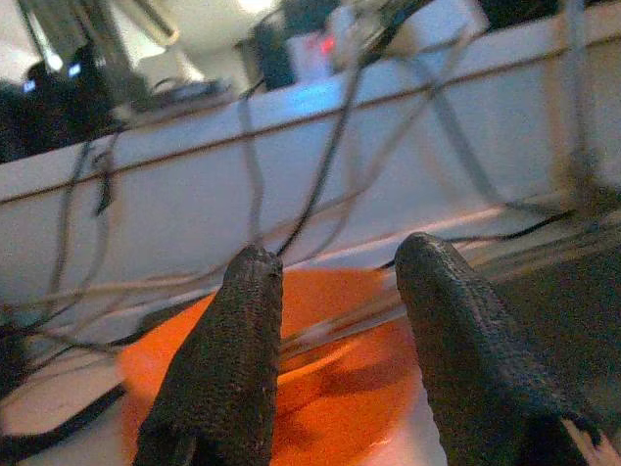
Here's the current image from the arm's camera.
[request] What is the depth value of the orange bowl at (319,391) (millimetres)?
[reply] About 283 millimetres.
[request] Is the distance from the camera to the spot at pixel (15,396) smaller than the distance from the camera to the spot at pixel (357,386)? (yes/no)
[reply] no
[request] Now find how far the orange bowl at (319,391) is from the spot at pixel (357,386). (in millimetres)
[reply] I get 27 millimetres.
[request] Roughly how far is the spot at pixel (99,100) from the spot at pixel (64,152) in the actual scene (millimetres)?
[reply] approx 80 millimetres
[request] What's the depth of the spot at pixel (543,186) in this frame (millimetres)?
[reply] The spot at pixel (543,186) sits about 479 millimetres away.
